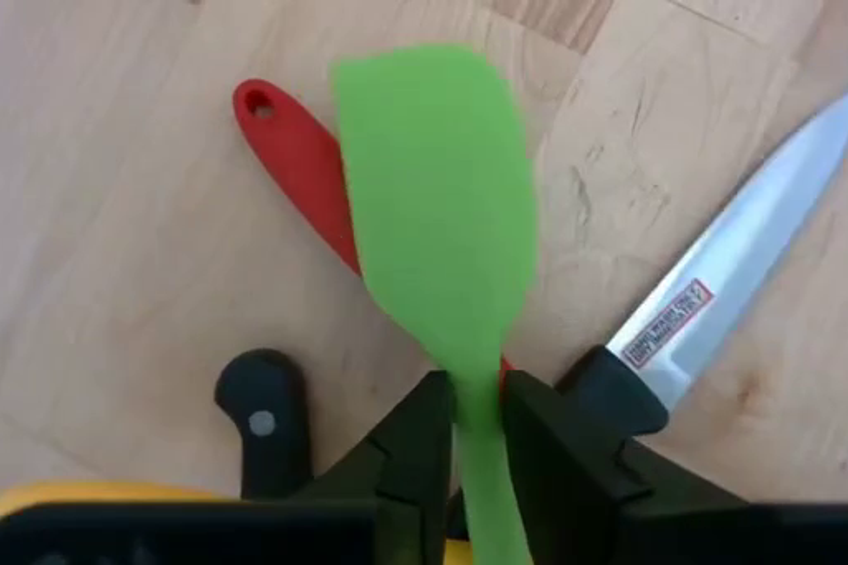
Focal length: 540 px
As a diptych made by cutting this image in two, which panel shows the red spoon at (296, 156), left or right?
left
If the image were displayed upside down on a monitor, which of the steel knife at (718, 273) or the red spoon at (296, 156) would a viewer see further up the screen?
the steel knife
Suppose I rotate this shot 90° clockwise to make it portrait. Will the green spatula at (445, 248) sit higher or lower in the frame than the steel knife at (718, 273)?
higher
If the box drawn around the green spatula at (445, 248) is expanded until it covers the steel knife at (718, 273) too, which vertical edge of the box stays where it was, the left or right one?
left
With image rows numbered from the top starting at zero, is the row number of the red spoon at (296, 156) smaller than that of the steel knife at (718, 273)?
yes
